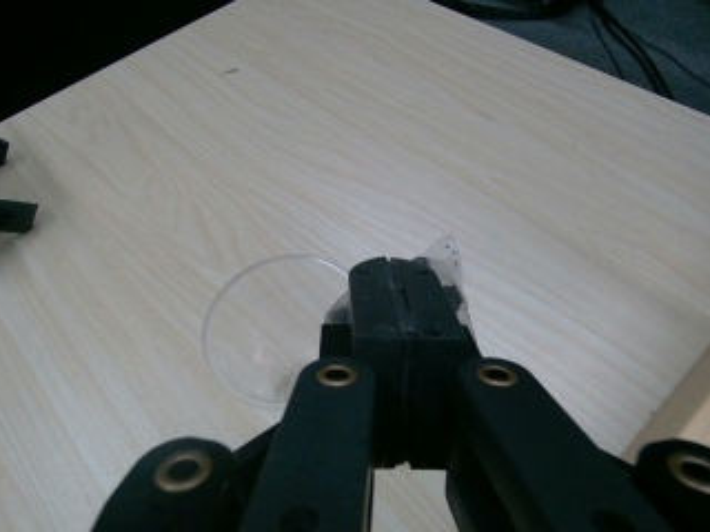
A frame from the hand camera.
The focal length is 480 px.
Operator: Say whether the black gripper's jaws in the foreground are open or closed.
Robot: The gripper's jaws are closed together.
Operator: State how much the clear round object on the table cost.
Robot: Can't tell from the photo
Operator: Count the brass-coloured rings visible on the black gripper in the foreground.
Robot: Four brass-coloured rings
Operator: From this vantage point, how far off is pixel (431, 366)? Use mm. Digits only.
Robot: 82
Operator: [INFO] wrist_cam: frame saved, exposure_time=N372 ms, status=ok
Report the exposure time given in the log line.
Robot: N372 ms
Operator: Say the depth of pixel (214, 43). Use mm. Digits only.
Robot: 491
Operator: Is the gap between the camera and the plastic cup at (265, 326) smaller than 180 millimetres?
Robot: No.
